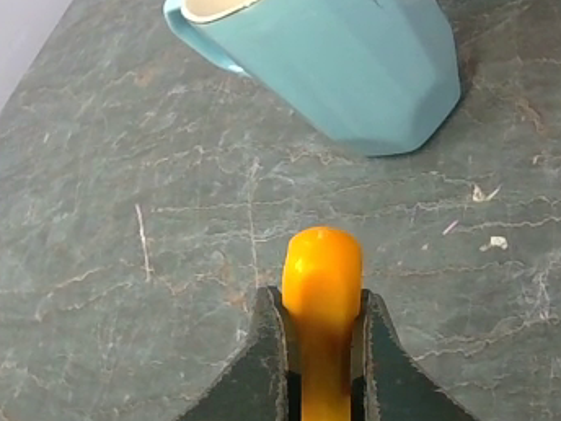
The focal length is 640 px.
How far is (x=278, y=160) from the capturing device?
0.352 metres

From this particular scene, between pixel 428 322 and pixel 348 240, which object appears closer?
pixel 348 240

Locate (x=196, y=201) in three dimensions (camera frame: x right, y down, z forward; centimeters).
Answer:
(-4.9, -0.5, 38.2)

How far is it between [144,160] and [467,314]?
0.278 metres

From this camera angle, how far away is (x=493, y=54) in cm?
28.8

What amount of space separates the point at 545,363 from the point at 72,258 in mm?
329

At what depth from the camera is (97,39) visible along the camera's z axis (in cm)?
61.9

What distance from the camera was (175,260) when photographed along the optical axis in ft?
1.200

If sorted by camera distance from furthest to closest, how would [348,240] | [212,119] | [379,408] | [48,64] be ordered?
[48,64] → [212,119] → [348,240] → [379,408]

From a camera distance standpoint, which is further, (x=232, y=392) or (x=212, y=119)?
(x=212, y=119)

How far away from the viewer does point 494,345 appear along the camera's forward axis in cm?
21.9

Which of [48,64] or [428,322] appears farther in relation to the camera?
[48,64]

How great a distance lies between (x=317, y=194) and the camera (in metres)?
0.317

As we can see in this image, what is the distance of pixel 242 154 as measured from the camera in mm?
376

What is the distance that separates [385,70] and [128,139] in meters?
0.279

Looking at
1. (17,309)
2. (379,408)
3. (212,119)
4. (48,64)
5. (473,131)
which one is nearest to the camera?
(379,408)

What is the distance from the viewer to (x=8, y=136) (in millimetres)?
642

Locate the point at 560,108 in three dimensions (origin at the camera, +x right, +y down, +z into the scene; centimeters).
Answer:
(11.4, -4.2, 25.0)

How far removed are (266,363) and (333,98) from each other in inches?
6.28

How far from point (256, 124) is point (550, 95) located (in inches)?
6.97

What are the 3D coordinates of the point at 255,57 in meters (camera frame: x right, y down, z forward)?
(-0.009, -0.056, 0.237)

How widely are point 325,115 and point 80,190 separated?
27.9 centimetres

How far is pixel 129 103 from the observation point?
50.6 centimetres
